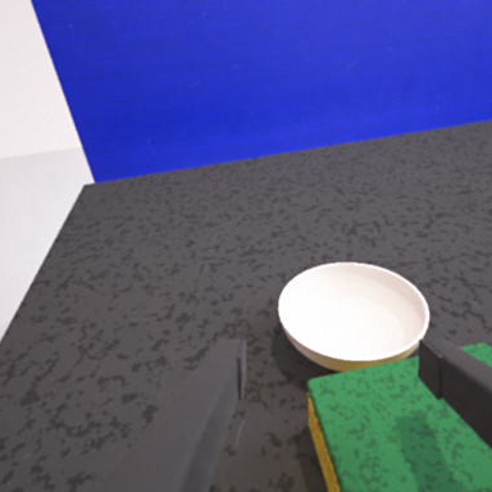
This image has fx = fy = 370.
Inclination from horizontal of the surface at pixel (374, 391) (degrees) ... 0
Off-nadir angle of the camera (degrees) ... 59
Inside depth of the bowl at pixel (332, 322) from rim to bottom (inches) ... 0.8
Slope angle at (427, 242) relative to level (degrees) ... 0
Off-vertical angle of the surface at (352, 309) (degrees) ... 90
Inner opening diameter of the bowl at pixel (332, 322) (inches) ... 3.4
